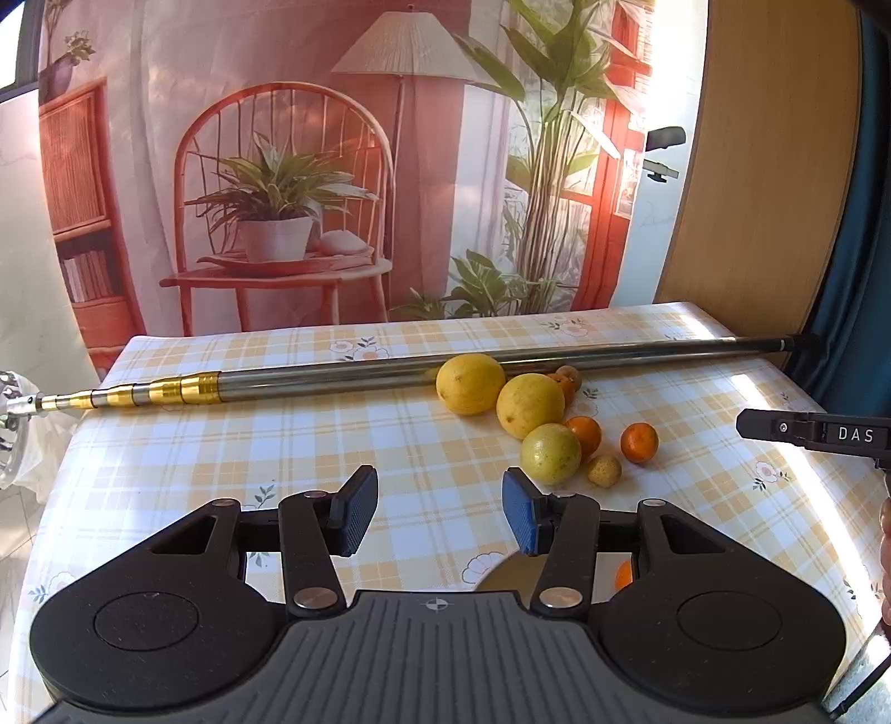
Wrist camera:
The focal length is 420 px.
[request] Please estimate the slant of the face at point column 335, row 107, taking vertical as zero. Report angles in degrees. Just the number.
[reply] 2
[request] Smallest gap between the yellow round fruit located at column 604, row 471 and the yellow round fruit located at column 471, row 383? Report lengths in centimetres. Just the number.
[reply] 9.6
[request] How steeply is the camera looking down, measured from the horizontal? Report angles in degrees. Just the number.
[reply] 34
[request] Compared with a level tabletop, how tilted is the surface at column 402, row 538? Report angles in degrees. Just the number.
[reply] 0
